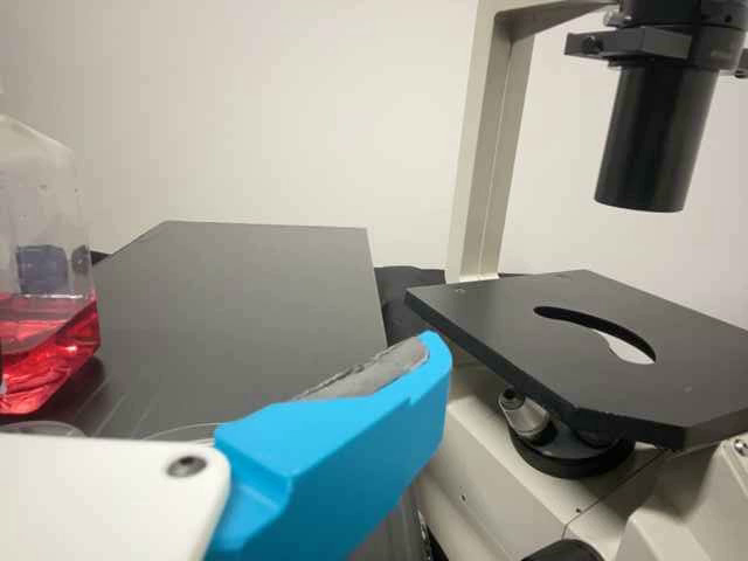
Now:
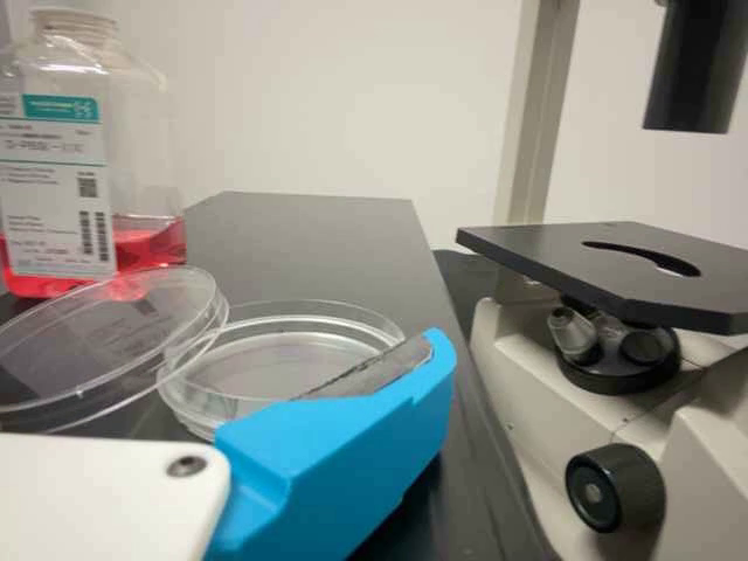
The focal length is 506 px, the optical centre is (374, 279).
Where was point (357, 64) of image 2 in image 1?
[330, 122]
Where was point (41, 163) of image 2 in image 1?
out of view
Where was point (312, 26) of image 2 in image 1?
[285, 84]
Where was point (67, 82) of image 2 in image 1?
out of view
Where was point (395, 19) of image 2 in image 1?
[368, 78]
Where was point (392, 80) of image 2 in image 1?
[365, 137]
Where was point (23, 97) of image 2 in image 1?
out of view
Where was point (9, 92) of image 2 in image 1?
out of view
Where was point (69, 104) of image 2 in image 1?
out of view
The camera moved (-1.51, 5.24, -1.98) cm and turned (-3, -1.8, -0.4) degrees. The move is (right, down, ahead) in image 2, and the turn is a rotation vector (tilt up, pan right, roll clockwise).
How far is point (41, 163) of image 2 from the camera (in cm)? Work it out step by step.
Same point in image 1: out of view, so can't triangulate
Depth by eye ≈ 22.9 cm
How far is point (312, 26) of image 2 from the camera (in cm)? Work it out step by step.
Same point in image 1: (285, 84)
Lens distortion: small
Without the rotation = (285, 84) rotated by (3, 1.8, 0.4) degrees = (301, 53)
Parallax in y = 53 - 26 = 27 px
Pixels from centre = 53 - 279 = -226 px
Depth = (focal length * move down - pixels from centre * move ahead) / parallax = (506 * 5.24 - (-226) * (-1.98)) / 27 = (2651.44 - 447.48) / 27 = 2203.96 / 27 = 81.6 cm
